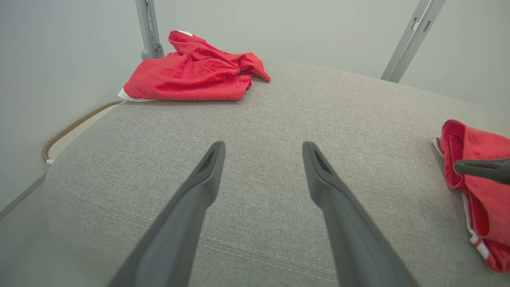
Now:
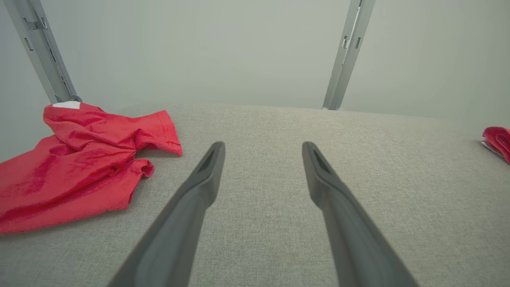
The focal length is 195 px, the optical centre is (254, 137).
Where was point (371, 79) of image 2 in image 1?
[433, 66]
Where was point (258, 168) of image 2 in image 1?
[329, 99]
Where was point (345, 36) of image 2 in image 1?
[415, 18]
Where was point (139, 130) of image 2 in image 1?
[243, 56]
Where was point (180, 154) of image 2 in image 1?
[268, 81]
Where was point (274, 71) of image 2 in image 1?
[336, 44]
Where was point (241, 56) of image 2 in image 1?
[308, 24]
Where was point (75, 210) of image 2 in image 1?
[208, 92]
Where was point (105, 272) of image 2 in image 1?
[230, 129]
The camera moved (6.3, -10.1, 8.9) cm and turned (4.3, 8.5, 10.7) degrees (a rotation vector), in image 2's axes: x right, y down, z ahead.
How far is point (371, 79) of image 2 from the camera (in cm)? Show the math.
Match in image 1: (433, 66)
Lens distortion: too large to triangulate
Estimated depth ≈ 71.8 cm
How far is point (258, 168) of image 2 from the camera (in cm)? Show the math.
Match in image 1: (329, 99)
Lens distortion: small
Without the rotation = (329, 99) rotated by (-4.3, -8.5, -10.7) degrees = (290, 105)
Disparity in y = 105 − 168 = -63 px
Pixels from centre = 105 − 137 = -32 px
Depth = (focal length × move down − pixels from centre × move ahead) / disparity = (195 × (-10.1) − (-32) × 8.9) / (-63) = (-1969.5 − (-284.8)) / (-63) = -1684.7 / (-63) = 26.7 cm
